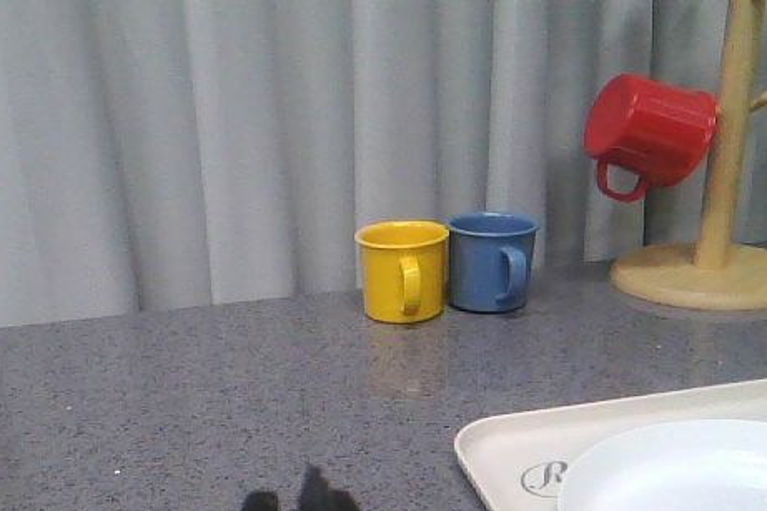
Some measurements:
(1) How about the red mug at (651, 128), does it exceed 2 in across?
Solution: Yes
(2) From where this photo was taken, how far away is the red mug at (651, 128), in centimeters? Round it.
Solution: 61 cm
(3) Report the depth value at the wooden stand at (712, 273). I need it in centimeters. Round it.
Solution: 69 cm
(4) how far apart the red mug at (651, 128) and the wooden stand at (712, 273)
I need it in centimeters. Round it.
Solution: 15 cm
